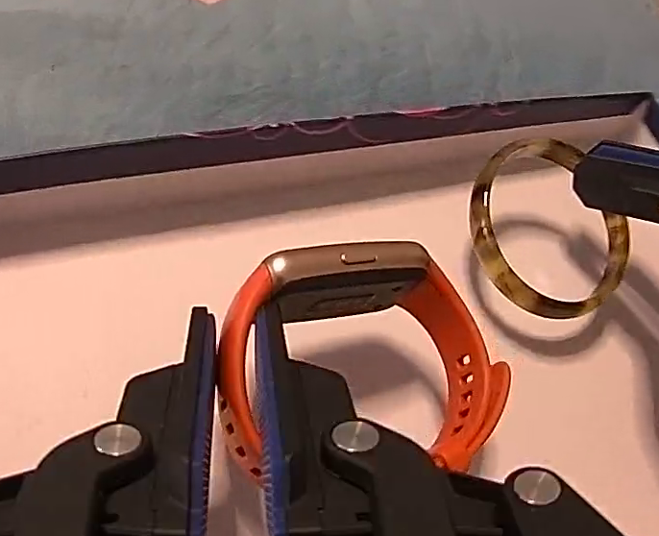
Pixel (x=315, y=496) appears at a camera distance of 74 millimetres.
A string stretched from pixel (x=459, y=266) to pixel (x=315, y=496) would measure 137 millimetres.
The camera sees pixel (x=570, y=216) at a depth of 229 millimetres.
